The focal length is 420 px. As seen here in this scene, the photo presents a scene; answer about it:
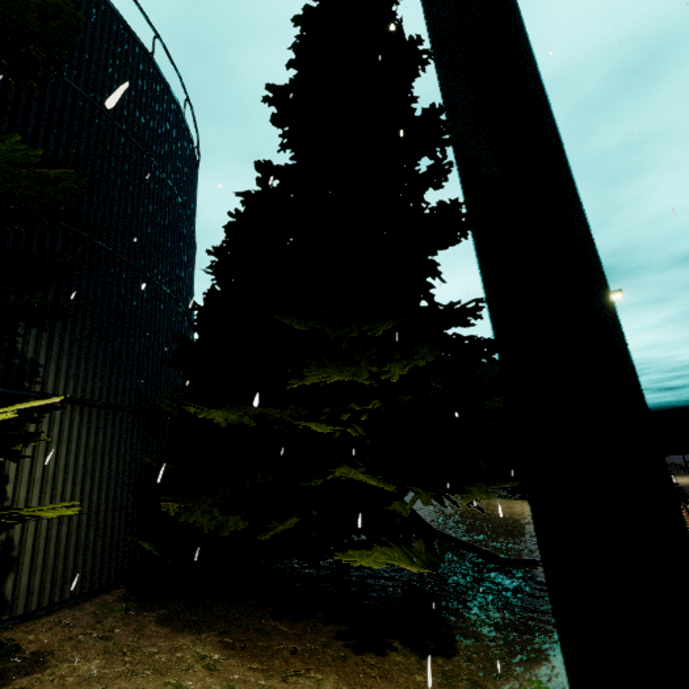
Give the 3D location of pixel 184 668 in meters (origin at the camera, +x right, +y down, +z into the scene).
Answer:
(-1.89, 3.79, 4.98)

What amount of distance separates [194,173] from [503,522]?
16.3 metres

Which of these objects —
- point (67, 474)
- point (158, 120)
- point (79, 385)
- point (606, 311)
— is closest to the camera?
point (606, 311)

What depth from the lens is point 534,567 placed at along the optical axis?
265 inches

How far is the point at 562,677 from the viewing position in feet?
17.1

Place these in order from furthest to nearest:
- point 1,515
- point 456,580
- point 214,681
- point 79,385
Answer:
point 456,580 → point 79,385 → point 214,681 → point 1,515

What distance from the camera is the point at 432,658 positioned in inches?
220

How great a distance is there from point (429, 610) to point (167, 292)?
8.65 metres

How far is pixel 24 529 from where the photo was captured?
5896 mm

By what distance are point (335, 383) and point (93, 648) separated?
5142 mm

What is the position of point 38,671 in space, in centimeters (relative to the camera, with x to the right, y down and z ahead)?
(-340, 361, 463)

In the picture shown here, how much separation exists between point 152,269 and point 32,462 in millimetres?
4985

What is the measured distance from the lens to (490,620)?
6.66 metres

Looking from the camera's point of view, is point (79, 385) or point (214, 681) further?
point (79, 385)

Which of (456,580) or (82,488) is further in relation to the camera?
(456,580)

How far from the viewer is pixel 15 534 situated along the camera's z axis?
5778mm

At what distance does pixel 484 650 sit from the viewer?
5.80 metres

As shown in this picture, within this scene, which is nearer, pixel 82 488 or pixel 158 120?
pixel 82 488

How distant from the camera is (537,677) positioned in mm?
5223

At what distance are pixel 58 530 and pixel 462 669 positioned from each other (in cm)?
603

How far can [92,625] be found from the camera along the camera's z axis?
5.79m

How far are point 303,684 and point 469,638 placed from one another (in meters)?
2.54

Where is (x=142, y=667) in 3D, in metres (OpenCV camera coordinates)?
(-2.37, 3.75, 4.92)
